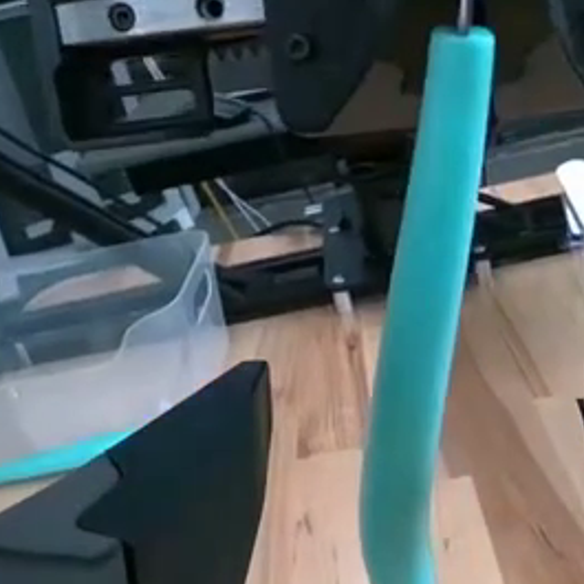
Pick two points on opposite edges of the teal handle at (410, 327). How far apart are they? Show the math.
True span ≈ 1.1 cm
Endpoints: (383, 324), (455, 332)
Span in the image = √((455 − 383)² + (332 − 324)²) = 72 px
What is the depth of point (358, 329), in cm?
50.2
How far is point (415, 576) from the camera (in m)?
0.122
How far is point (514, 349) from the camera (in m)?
0.441
